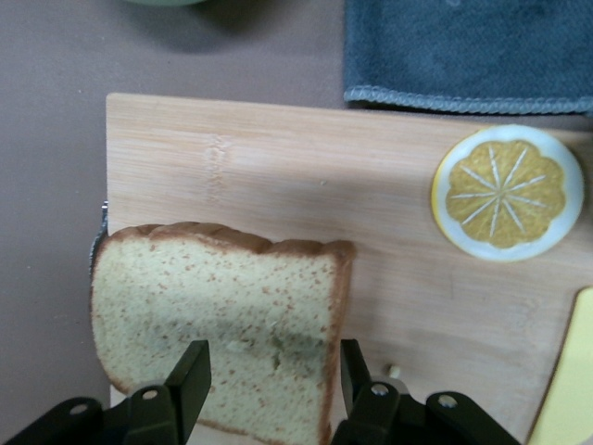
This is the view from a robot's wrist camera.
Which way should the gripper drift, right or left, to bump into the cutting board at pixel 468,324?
right
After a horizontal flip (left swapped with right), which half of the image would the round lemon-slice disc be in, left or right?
left
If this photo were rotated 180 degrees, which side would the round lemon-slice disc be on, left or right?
left
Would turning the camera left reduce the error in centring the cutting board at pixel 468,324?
no
